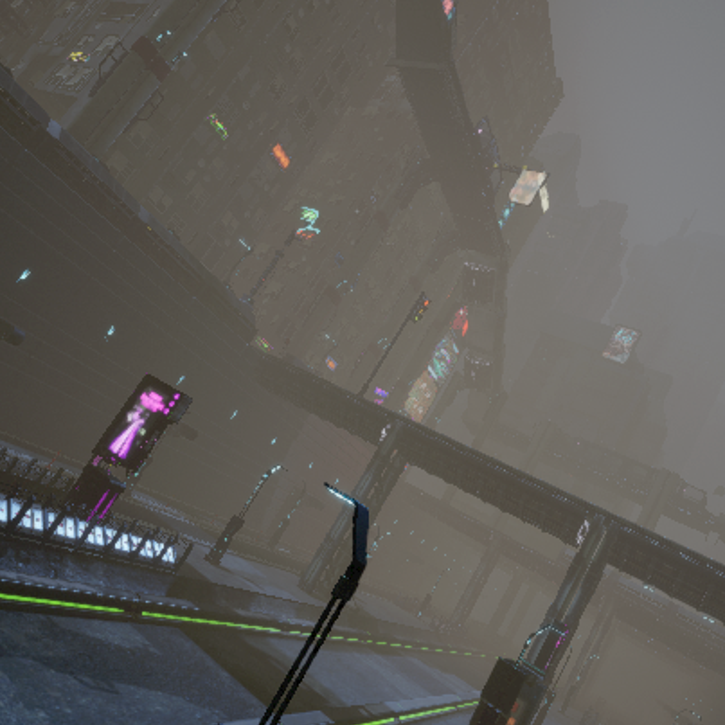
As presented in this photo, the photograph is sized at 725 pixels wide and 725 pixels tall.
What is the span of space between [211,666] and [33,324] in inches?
793

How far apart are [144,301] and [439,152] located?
33.1 meters

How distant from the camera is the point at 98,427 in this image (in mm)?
34983

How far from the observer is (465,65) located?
224 ft

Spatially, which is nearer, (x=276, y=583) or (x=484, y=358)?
(x=276, y=583)

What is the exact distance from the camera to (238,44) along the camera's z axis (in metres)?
47.1

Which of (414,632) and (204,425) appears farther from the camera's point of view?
(414,632)

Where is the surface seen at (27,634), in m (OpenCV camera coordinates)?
(-8.29, 6.81, 14.36)

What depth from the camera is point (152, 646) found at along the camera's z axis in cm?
1758

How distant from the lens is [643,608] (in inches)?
2153

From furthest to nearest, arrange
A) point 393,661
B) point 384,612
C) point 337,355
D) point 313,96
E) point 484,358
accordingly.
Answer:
point 484,358, point 337,355, point 313,96, point 384,612, point 393,661

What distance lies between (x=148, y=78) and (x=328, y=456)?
109 ft

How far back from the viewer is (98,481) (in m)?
20.5

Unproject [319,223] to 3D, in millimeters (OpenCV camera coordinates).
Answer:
(-4379, -14392, 62567)

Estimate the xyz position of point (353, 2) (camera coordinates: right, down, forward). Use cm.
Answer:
(-61, -3218, 5470)

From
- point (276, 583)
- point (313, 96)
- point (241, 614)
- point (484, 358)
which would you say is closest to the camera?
point (241, 614)

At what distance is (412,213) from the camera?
2981 inches

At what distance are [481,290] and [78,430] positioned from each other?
47395mm

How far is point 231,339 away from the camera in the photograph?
40.6 metres

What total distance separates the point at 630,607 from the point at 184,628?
51.2m

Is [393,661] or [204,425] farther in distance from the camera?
[204,425]

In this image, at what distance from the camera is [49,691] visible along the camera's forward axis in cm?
1245

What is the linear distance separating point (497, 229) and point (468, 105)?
839 inches
